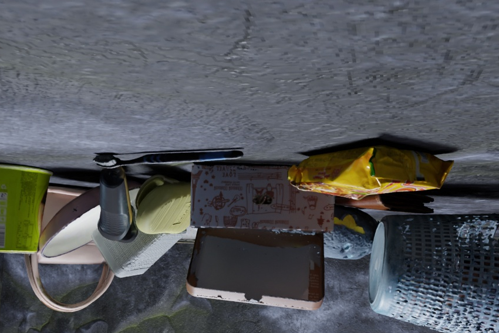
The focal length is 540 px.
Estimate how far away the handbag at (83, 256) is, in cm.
101.9
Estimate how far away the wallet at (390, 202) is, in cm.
86.1
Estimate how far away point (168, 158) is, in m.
0.574
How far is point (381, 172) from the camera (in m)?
0.508
